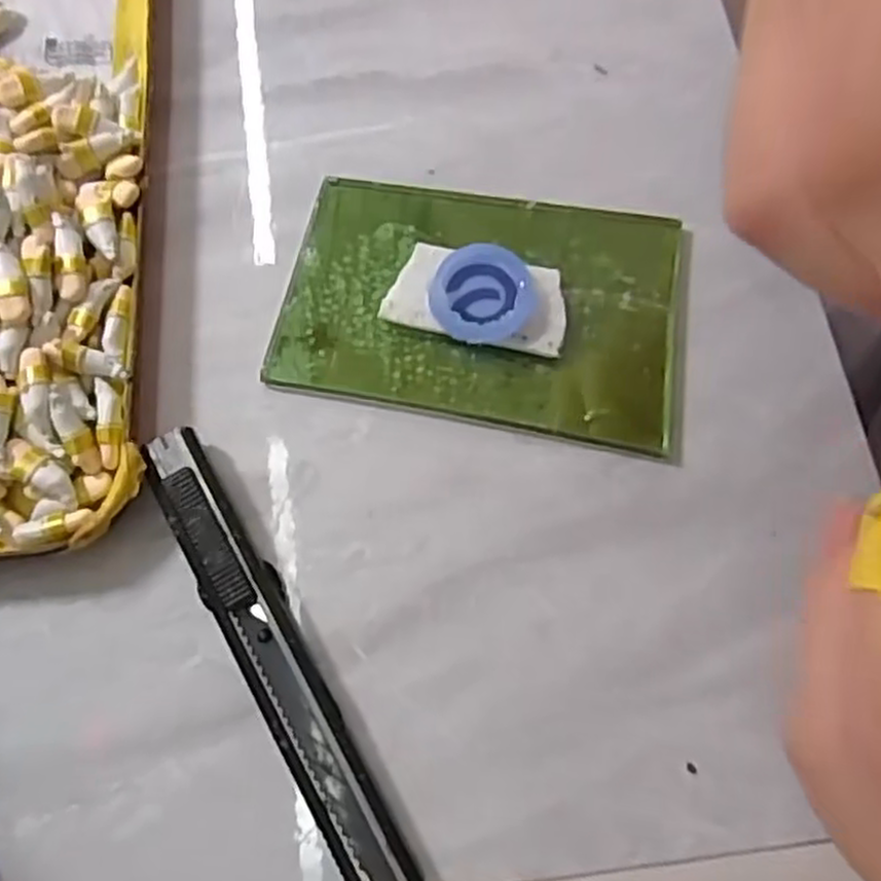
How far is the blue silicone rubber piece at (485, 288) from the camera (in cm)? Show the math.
Edges: (427, 300), (542, 301)
Physical size ~ 3.0 cm
Apparent size = sqrt((542 - 427)**2 + (301 - 300)**2) = 115 px
Focal length ~ 770 px
Depth = focal length * physical size / apparent size = 770 * 3.0 / 115 = 20.1 cm
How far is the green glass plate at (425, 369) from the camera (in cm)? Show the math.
Edges: (287, 282), (684, 349)
Physical size ~ 10.9 cm
Apparent size = sqrt((684 - 287)**2 + (349 - 282)**2) = 403 px
Depth = focal length * physical size / apparent size = 770 * 10.9 / 403 = 20.8 cm
